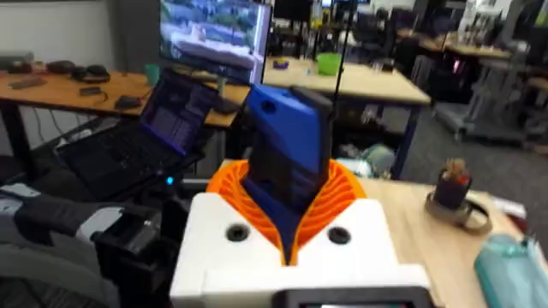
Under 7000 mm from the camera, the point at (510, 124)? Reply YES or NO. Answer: YES
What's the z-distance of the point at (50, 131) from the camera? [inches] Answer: About 101.8 in
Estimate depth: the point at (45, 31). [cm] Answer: About 238.1 cm
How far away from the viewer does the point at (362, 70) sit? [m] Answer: About 2.994 m
